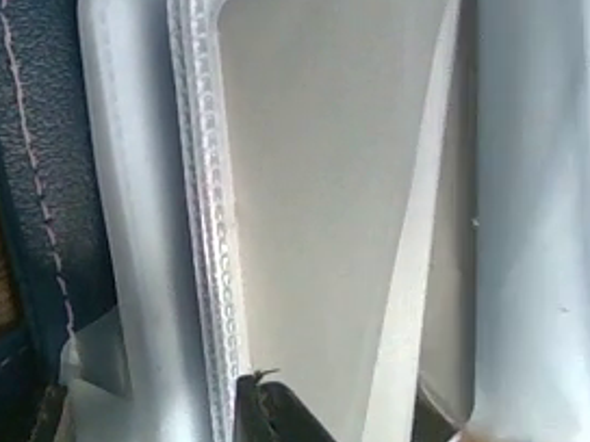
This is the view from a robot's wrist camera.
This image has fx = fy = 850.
Estimate the camera's range to the surface at (402, 414). Roughly is fine. Tell me briefly.
The surface at (402, 414) sits 0.14 m from the camera.
Camera-to-surface at (411, 380) range? Roughly is fine. Use a full sentence.
The surface at (411, 380) lies at roughly 0.14 m from the camera.
how far away is the surface at (562, 11) from the camera in this shot
Roughly is fine. Use a full sentence.
By my estimate, the surface at (562, 11) is 0.12 m from the camera.
